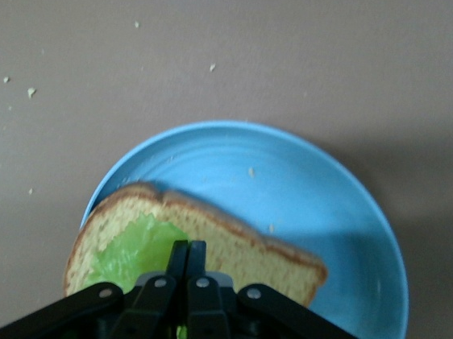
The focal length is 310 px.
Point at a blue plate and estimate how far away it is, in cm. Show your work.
Location: (260, 173)
Edges: (126, 154), (404, 268)
Apparent span = √((404 − 126)² + (268 − 154)²) = 300 px
True span ≈ 17.2 cm
Depth = focal length × true span / apparent span = 310 × 17.2 / 300 = 17.8 cm
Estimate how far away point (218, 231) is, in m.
0.182
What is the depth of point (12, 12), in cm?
23.8
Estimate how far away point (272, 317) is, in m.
0.098
